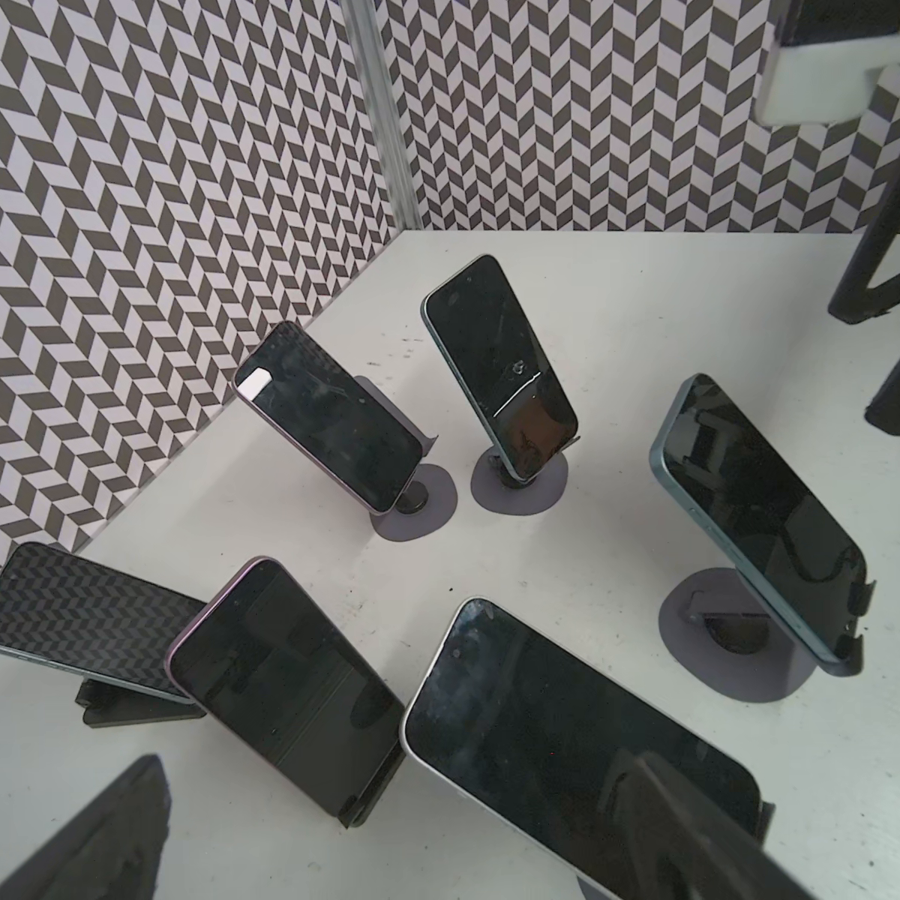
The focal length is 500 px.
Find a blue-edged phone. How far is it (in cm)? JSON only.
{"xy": [720, 466], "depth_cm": 25.7}
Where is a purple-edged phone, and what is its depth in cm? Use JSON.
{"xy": [260, 661], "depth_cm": 26.0}
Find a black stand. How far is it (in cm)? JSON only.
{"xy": [110, 704], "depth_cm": 41.5}
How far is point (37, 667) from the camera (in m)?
0.472
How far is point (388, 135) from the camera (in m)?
0.789
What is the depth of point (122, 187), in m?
0.535
